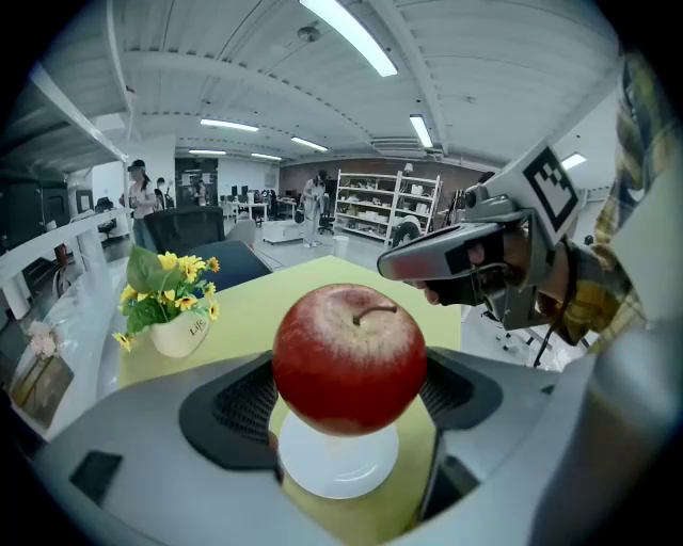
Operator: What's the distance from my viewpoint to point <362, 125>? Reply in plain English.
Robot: The distance from the camera to point <362, 125> is 293.9 cm.
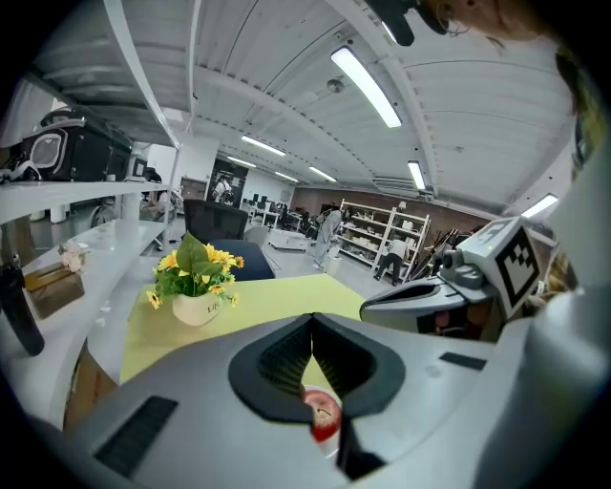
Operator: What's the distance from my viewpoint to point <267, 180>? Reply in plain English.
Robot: The distance from the camera to point <267, 180> is 503.3 cm.
